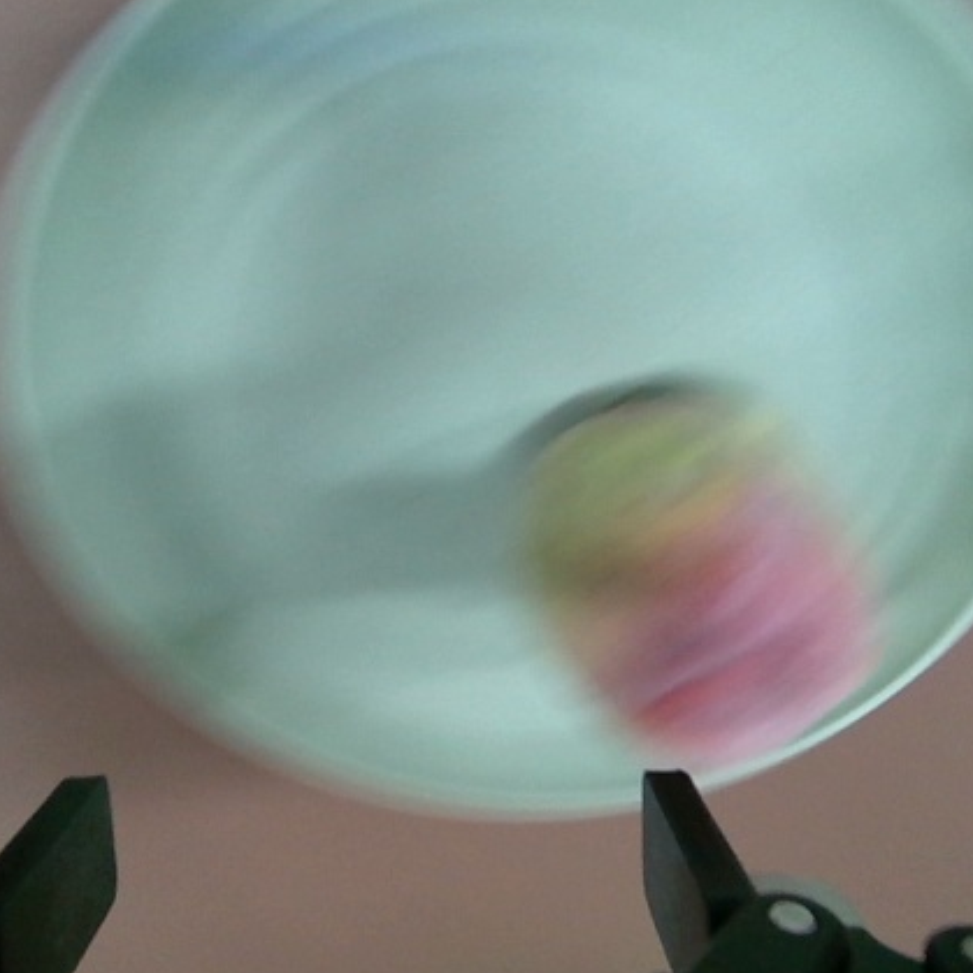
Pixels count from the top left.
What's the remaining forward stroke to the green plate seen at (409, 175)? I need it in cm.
4 cm.
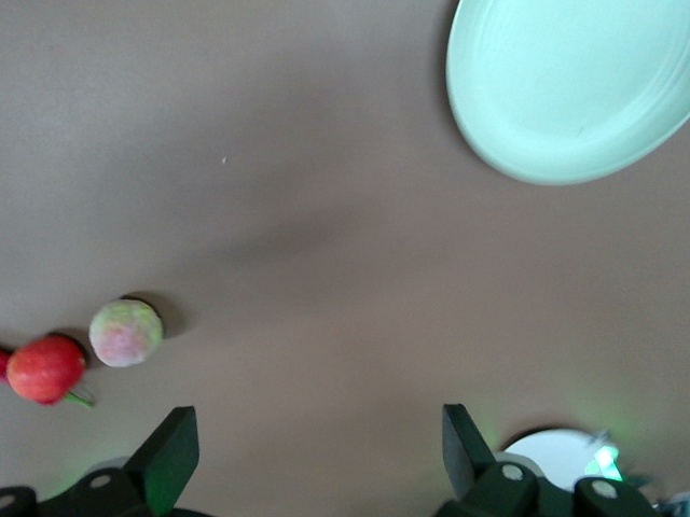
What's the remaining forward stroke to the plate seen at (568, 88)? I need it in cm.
22 cm.
